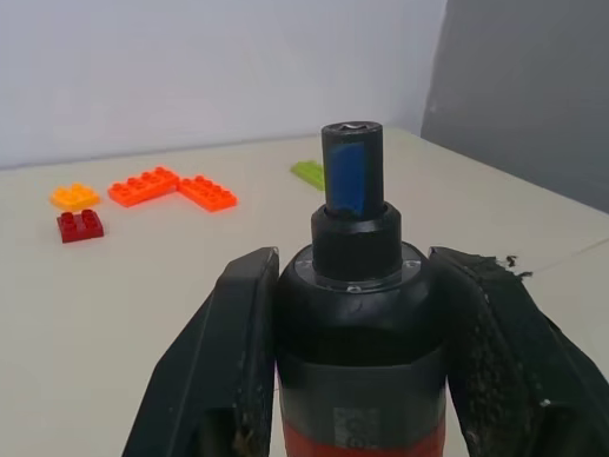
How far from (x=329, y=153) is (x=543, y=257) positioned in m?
0.411

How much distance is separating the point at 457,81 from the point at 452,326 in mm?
765

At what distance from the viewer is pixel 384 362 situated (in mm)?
76

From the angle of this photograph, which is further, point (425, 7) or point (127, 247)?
point (425, 7)

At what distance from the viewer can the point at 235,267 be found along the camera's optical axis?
85 mm

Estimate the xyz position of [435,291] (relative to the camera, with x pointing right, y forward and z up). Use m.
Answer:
(0.023, 0.082, -0.011)

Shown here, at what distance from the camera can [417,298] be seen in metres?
0.079

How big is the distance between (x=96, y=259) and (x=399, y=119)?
0.596m

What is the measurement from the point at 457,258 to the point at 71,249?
354mm

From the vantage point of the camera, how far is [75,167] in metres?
0.519

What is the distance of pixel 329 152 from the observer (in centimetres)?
7.6

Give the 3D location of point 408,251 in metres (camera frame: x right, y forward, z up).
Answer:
(0.020, 0.089, -0.004)

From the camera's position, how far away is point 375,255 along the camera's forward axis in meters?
0.079

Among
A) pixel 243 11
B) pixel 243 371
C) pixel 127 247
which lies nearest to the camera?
pixel 243 371

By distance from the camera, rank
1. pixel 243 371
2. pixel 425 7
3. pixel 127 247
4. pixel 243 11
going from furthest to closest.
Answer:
pixel 425 7, pixel 243 11, pixel 127 247, pixel 243 371

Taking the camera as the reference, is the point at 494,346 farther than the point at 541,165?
No

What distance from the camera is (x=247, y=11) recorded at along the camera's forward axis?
0.576 meters

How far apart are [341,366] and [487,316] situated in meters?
0.025

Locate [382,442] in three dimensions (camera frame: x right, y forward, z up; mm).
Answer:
(14, 82, -38)

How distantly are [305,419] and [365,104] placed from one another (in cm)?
71.4

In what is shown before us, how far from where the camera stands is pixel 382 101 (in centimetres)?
76.9

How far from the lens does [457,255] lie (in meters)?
0.087

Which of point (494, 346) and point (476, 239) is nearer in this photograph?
point (494, 346)
